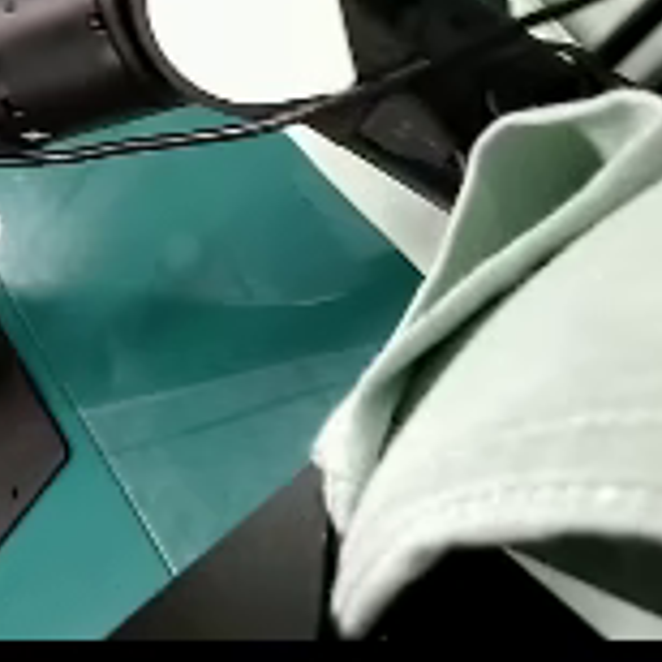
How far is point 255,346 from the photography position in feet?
1.627

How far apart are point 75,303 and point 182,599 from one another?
0.485 m

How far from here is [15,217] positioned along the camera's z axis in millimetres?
607

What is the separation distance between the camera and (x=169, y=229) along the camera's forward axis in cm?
53.3

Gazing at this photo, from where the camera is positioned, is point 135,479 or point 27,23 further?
point 135,479

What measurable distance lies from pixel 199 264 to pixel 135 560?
16.9 centimetres

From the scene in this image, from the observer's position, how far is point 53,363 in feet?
1.918

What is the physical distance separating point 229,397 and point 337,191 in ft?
0.396

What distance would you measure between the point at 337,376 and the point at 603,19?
19.3 cm

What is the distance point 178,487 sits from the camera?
525 millimetres

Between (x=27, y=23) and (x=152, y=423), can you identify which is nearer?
(x=27, y=23)

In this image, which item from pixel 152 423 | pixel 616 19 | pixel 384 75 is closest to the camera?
pixel 384 75

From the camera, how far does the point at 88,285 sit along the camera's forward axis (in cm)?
56.9

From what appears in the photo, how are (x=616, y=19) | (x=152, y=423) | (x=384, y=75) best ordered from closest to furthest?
(x=384, y=75)
(x=616, y=19)
(x=152, y=423)

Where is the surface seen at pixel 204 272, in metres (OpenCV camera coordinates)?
(-0.067, -0.031, 0.518)

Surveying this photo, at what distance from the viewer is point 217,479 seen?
0.509 metres

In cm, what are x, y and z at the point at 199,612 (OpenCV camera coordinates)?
(-1.5, 3.1, 10.9)

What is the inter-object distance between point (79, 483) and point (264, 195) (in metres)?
0.207

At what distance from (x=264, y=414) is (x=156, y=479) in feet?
0.278

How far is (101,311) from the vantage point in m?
0.563

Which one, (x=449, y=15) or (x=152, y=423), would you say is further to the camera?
(x=152, y=423)

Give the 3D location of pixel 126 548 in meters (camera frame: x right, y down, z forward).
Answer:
(-0.114, 0.121, 0.546)

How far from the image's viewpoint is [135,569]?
1.779 ft
